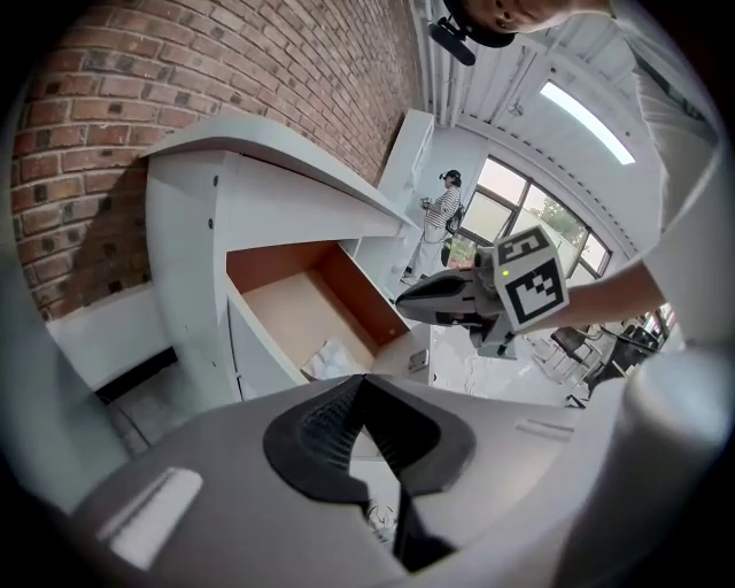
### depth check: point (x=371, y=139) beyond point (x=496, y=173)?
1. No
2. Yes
1. No

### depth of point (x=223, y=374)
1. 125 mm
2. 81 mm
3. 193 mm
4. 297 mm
3. 193 mm

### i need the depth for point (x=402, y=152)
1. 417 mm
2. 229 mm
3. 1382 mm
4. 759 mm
3. 1382 mm

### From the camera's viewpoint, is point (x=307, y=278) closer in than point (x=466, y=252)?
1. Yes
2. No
1. Yes

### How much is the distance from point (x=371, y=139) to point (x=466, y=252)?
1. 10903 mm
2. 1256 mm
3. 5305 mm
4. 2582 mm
4. 2582 mm

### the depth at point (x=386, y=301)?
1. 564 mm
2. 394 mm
2. 394 mm

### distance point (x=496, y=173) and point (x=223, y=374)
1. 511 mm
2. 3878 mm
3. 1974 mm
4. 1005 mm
2. 3878 mm

